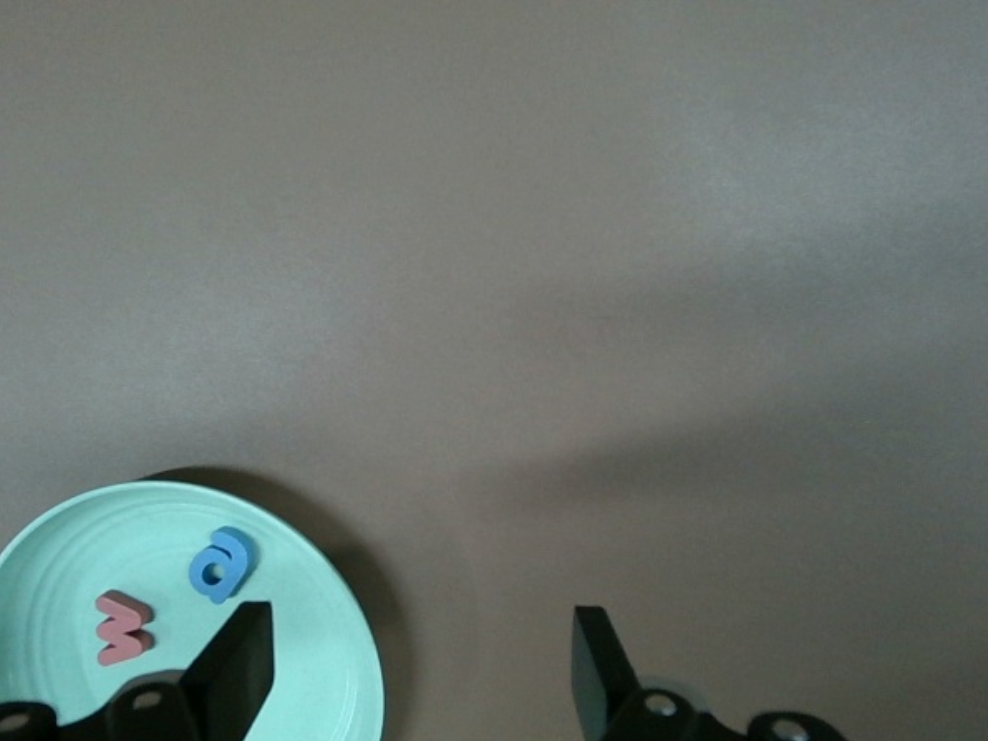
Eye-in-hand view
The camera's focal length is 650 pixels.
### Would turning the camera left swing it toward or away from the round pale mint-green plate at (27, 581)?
Toward

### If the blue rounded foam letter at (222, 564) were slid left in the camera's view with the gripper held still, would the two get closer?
No

